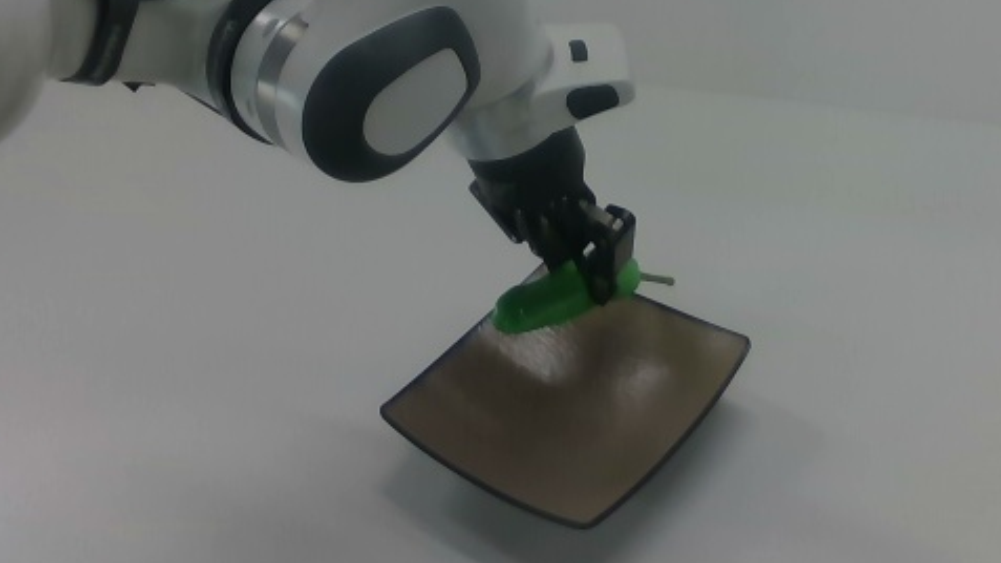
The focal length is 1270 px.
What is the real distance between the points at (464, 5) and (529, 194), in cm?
15.9
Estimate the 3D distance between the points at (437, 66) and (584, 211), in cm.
19.4
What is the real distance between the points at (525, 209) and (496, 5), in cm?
16.1
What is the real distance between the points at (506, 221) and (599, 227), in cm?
9.7
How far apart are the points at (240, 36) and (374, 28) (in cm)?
8.7
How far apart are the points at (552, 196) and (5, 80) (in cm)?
37.5
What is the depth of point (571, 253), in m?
0.88
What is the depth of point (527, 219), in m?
0.88
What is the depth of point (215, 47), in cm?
72.9
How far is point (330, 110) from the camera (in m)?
0.67
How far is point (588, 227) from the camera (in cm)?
89.1
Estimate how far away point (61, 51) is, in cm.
66.4
